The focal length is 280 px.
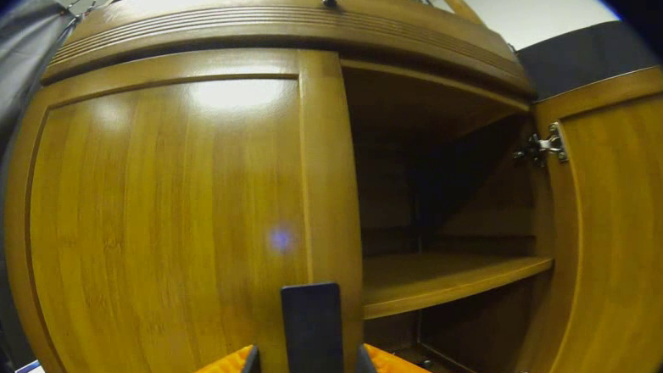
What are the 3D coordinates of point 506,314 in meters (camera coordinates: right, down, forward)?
(0.259, 0.191, 0.288)

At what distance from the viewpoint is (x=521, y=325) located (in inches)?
9.91

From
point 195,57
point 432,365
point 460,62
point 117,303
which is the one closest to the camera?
point 117,303

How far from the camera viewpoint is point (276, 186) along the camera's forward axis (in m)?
0.152

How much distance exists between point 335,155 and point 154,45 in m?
0.168

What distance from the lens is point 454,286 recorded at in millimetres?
186

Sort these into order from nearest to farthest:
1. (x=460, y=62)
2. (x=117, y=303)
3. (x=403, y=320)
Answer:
(x=117, y=303) < (x=460, y=62) < (x=403, y=320)

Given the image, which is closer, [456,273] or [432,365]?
[456,273]

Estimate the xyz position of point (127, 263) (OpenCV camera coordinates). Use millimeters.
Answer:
(-116, 46, 117)

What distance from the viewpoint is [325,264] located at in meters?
0.148

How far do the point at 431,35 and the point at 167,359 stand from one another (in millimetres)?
368

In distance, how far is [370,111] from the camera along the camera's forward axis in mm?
300

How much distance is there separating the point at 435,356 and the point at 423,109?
0.528m

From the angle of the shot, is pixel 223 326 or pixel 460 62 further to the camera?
pixel 460 62

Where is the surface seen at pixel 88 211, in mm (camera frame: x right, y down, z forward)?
(-146, 10, 115)

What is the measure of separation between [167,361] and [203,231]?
0.323 feet

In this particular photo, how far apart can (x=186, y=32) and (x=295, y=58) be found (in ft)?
0.293

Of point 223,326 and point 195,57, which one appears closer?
point 223,326

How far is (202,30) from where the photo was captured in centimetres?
15.6

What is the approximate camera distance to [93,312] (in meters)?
0.100

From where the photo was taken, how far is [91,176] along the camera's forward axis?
4.71 inches

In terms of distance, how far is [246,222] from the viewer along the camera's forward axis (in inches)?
5.62
